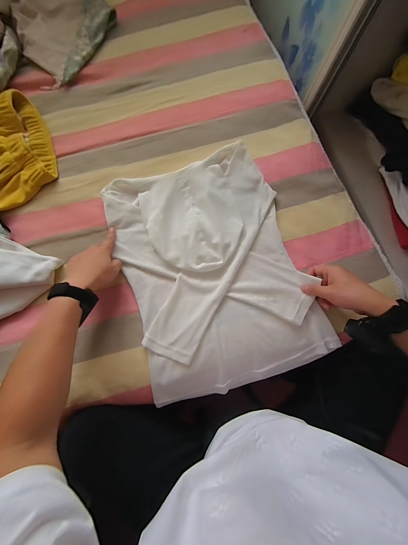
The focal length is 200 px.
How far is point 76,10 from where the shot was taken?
63.5cm

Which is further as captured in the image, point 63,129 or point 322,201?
point 63,129

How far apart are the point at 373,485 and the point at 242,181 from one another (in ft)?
1.819

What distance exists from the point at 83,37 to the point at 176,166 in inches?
20.53

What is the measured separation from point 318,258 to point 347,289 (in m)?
0.122

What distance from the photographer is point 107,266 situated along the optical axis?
41.5 centimetres

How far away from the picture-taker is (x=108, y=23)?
0.622m

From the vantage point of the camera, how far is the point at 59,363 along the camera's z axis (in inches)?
11.85

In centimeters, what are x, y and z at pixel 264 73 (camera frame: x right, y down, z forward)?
(17.4, -57.0, 58.1)

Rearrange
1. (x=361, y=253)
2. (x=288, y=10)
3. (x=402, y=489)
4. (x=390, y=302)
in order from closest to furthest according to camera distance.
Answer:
1. (x=402, y=489)
2. (x=390, y=302)
3. (x=361, y=253)
4. (x=288, y=10)

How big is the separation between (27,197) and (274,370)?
0.719 metres

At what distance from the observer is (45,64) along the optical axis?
574 mm

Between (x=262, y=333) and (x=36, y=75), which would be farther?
(x=36, y=75)

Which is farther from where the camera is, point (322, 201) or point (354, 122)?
point (354, 122)

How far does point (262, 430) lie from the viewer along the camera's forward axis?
33.2cm

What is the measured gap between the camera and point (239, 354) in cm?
42.7

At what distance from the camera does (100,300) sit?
0.438m

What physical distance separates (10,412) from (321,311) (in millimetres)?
519

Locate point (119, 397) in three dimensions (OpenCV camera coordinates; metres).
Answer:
(-0.169, 0.252, 0.407)

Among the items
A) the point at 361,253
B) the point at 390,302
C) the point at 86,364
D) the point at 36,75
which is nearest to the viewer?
the point at 390,302

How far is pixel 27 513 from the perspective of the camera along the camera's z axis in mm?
183

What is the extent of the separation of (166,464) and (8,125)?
3.112 ft

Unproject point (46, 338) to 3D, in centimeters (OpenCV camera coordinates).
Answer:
(-22.7, 9.5, 29.2)
